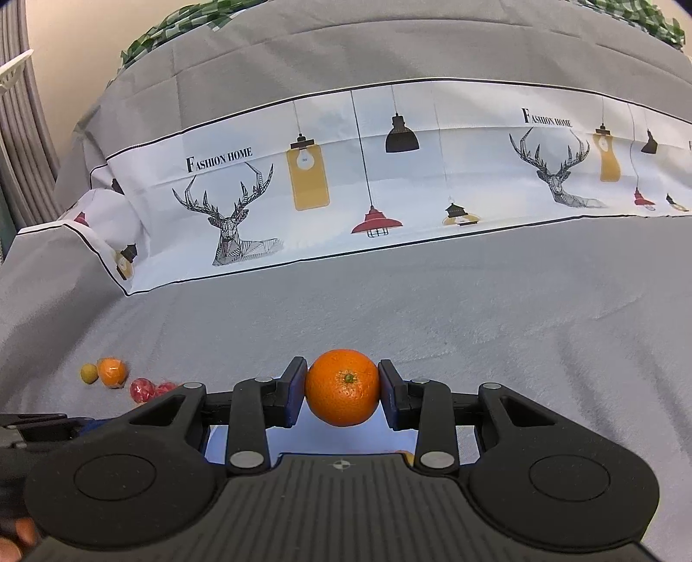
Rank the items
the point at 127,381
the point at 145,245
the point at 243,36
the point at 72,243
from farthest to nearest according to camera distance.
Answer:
the point at 145,245 > the point at 243,36 > the point at 72,243 > the point at 127,381

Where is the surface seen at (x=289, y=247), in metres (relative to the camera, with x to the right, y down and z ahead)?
(-0.087, -0.068, 0.511)

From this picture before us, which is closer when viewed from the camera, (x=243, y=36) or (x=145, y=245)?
(x=243, y=36)

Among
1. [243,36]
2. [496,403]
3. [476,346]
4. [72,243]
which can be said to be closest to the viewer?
[496,403]

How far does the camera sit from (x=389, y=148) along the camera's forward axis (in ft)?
1.664

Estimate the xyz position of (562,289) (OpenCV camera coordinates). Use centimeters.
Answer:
(27.0, -0.1, 33.3)

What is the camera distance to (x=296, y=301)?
40.5cm

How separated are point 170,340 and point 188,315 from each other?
49mm

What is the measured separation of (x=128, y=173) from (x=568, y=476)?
27.28 inches

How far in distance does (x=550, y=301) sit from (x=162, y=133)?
26.85 inches

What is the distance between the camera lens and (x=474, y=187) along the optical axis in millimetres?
520

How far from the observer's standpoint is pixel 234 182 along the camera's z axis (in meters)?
0.537

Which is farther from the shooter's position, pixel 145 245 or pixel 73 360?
pixel 145 245

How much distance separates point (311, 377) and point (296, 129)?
1.603 feet

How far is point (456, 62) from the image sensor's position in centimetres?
43.3

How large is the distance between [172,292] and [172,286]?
0.064 feet

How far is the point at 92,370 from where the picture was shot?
0.331 m

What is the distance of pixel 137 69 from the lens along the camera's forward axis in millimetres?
445

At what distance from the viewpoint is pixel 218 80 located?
0.462m

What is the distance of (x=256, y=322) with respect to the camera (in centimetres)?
38.5

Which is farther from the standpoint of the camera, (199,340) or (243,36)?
(243,36)

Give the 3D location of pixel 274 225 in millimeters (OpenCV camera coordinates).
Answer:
(-120, -112, 543)

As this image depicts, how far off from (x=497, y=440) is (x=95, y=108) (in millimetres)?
812
